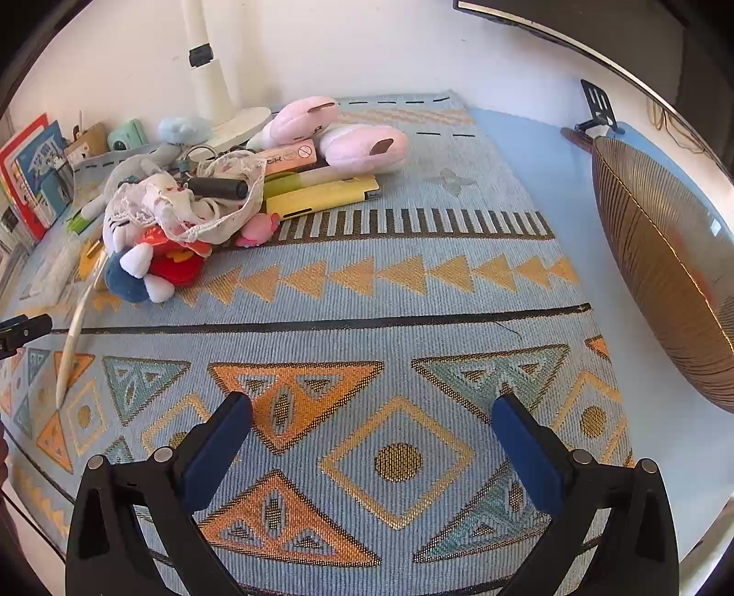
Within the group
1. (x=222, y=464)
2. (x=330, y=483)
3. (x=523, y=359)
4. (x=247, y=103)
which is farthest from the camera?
(x=247, y=103)

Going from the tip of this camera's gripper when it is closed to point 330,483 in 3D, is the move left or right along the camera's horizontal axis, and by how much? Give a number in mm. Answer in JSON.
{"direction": "left", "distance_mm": 20}

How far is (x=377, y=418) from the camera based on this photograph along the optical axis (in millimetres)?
125

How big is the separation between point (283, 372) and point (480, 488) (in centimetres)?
11.3

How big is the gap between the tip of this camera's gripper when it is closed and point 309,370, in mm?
35

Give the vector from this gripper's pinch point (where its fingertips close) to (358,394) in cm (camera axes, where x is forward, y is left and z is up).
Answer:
(0.2, 0.8, -0.2)

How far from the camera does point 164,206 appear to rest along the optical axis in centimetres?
12.8

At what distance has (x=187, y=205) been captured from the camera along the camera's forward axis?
138mm

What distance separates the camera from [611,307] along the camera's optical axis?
149 mm

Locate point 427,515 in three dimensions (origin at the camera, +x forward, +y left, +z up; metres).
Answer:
(0.099, -0.024, -0.088)

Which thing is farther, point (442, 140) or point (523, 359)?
point (442, 140)

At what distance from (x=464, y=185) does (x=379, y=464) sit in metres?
0.215

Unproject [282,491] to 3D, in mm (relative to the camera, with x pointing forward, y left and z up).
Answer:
(107, 42, -81)

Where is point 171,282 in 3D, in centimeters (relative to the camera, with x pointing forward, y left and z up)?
(15.3, 13.4, 2.1)

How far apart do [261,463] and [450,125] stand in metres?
0.374

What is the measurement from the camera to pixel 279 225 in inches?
7.62

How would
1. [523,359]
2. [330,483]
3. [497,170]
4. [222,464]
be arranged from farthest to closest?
[497,170] → [523,359] → [330,483] → [222,464]

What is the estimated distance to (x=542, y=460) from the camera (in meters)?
0.069

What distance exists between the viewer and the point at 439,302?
156mm

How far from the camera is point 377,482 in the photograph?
0.359ft

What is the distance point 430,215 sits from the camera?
0.633ft

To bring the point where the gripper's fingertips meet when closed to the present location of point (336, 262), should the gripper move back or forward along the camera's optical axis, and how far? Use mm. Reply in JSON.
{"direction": "forward", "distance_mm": 44}

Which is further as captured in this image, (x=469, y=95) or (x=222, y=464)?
(x=469, y=95)

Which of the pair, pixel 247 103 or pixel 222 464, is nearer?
pixel 222 464

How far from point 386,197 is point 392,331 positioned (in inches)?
4.48

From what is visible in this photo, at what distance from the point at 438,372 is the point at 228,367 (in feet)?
0.368

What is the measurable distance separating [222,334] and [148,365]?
0.062 m
